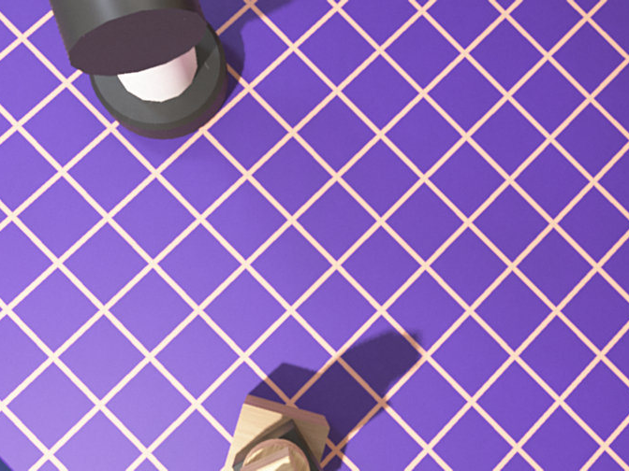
Question: I'm trying to tell which is farther from the camera, point [231, 455] or point [261, 454]. Use a full sentence.
Answer: Given point [231, 455] and point [261, 454], the farther one from the lens is point [231, 455].

Question: At what distance from the camera does point [185, 108] appear? Use a full sentence.
Answer: Measured from the camera, point [185, 108] is 523 mm away.

Question: Estimate the camera's range to point [156, 447]. Use a full sentence.
Answer: The camera is separated from point [156, 447] by 528 mm.

